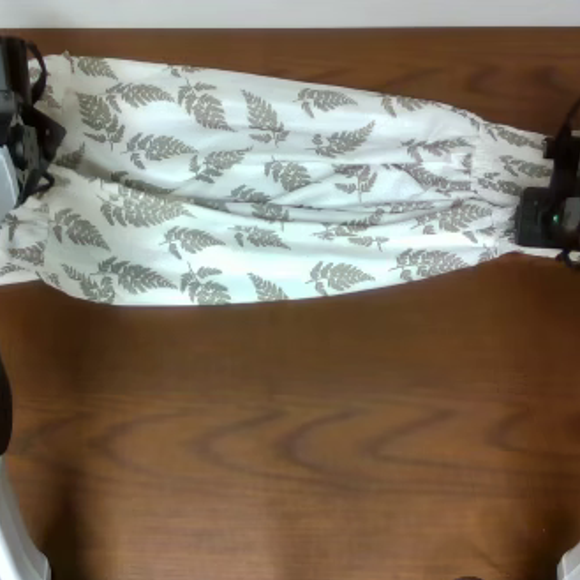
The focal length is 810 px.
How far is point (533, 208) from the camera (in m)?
0.892
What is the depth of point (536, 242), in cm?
89.6
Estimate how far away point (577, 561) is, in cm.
67.4
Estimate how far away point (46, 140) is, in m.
0.839
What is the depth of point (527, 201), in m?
0.891
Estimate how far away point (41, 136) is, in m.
0.837
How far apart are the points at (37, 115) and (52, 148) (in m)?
0.036
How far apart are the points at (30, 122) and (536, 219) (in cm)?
55.7
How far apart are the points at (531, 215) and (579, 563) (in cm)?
39.0
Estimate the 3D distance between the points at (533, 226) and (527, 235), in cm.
1.1
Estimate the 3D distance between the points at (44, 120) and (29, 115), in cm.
1.7
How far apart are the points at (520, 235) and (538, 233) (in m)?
0.020
